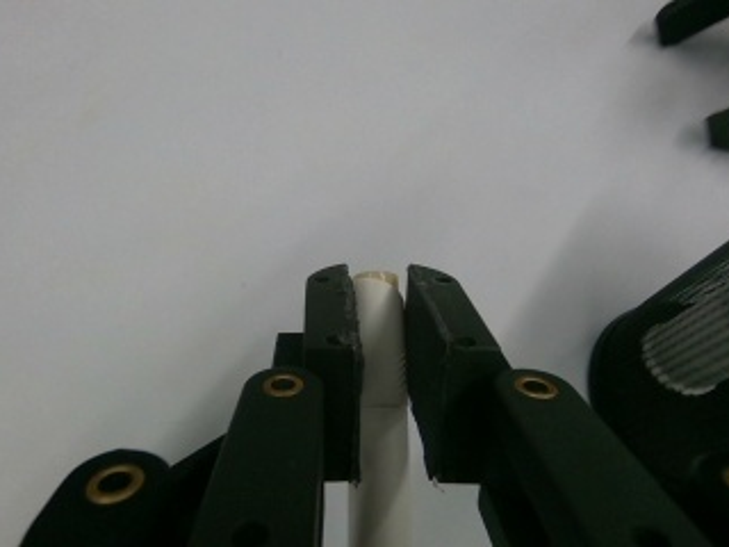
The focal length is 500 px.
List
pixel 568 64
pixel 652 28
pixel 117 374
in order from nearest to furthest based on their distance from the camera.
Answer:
pixel 117 374 < pixel 568 64 < pixel 652 28

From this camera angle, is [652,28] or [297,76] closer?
[297,76]

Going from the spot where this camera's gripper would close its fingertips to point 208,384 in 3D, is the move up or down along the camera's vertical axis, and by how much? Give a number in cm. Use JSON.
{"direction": "down", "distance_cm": 3.0}

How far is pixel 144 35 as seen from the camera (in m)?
0.248

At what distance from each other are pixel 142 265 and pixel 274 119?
93 millimetres

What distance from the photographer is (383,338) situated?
0.340 ft

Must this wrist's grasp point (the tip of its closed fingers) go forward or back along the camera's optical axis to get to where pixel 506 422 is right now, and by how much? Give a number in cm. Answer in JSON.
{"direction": "back", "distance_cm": 4.5}

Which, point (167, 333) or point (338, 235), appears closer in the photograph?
point (167, 333)

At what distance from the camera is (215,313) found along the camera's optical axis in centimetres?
17.8

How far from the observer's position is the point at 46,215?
188 mm

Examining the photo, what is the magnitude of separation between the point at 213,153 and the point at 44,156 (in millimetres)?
71

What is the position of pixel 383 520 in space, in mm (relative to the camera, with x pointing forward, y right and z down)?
(95, 4, 47)

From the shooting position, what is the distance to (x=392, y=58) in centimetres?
26.1

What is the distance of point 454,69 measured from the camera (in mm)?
262

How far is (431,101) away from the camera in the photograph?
247 millimetres

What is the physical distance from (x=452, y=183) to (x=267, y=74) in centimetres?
10.8

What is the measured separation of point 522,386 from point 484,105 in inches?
8.15

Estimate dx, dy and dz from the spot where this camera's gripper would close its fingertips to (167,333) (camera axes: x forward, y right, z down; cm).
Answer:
(5.7, -7.3, 1.4)

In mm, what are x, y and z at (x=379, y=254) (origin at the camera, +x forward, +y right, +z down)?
(199, 6, -8)

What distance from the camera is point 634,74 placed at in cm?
27.8

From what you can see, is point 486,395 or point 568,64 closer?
point 486,395

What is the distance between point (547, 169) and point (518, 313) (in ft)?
0.260

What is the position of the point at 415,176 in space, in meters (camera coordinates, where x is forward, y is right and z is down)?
(0.222, 0.022, -0.043)

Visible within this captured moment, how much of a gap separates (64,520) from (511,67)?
280 mm

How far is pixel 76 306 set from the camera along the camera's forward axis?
172 millimetres

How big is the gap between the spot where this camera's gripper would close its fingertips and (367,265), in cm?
8.2

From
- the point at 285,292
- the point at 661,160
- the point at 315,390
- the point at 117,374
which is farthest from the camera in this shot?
the point at 661,160
